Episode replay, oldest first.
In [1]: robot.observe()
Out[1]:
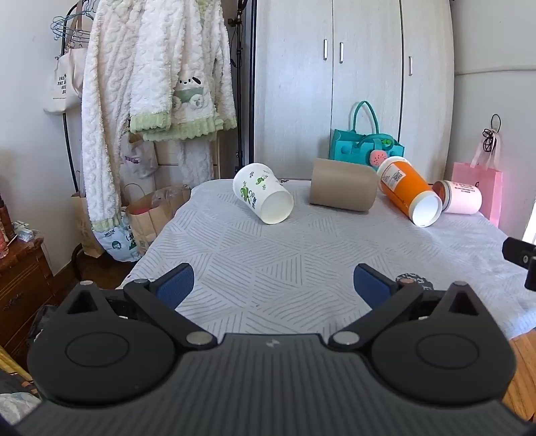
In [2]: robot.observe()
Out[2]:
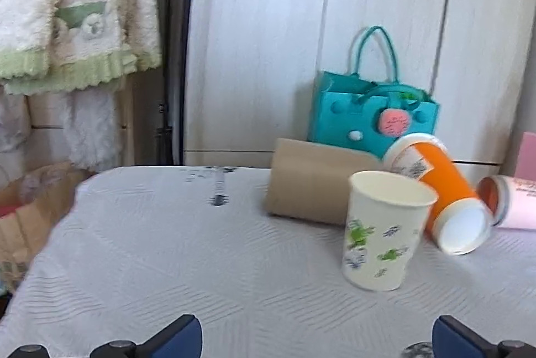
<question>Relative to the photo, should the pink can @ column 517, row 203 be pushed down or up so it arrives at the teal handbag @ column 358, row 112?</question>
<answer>up</answer>
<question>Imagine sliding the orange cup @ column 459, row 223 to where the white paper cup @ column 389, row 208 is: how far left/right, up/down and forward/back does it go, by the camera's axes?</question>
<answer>8.6 cm left, 1.0 cm up, 8.9 cm back</answer>
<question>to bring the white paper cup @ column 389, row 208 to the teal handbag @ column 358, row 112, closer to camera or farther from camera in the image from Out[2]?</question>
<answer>farther</answer>
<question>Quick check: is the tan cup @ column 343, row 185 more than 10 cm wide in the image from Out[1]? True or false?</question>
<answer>false</answer>
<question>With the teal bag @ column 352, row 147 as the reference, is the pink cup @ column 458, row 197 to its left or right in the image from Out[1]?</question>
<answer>right</answer>
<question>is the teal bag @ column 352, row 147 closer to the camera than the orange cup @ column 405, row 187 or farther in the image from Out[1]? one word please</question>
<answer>farther</answer>
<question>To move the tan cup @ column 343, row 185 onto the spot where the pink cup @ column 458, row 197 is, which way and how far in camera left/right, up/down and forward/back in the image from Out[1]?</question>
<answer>23.9 cm right, 1.6 cm down, 0.3 cm forward</answer>
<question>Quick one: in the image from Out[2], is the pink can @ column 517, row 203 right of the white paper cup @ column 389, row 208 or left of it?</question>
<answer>right</answer>
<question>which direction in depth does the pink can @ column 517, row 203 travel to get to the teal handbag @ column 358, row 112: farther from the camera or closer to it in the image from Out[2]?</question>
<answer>farther</answer>
